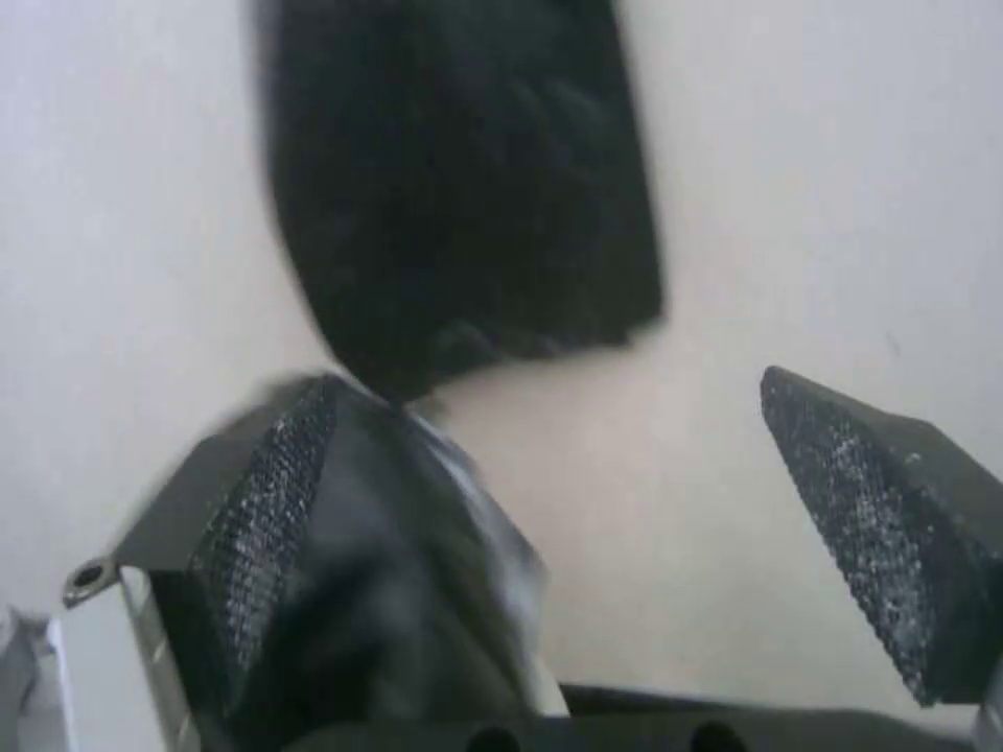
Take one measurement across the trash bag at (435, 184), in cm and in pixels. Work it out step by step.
Real size ≈ 29.8 cm
Edge pixels: (276, 211), (639, 150)
Size in pixels = sqrt((639 - 276)^2 + (211 - 150)^2) = 368 px
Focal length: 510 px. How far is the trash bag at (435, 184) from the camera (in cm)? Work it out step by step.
Distance = focal length * real size / size in pixels = 510 * 29.8 / 368 = 41.3 cm
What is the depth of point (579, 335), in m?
0.434
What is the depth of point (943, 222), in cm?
33.8
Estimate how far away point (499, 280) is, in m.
0.420
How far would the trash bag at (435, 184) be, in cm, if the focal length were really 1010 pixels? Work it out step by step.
Distance = focal length * real size / size in pixels = 1010 * 29.8 / 368 = 81.8 cm
